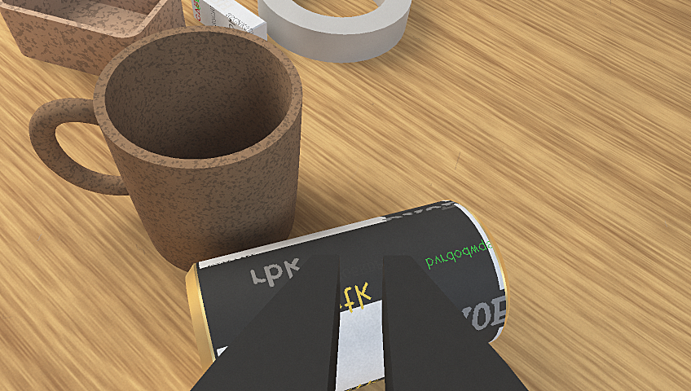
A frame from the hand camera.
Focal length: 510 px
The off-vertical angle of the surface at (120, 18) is 90°.
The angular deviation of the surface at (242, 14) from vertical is 90°.
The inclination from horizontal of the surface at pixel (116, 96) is 90°.
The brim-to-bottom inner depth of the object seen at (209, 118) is 8.5 cm.
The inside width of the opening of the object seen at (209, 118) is 7.3 cm.
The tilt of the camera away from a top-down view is 36°.
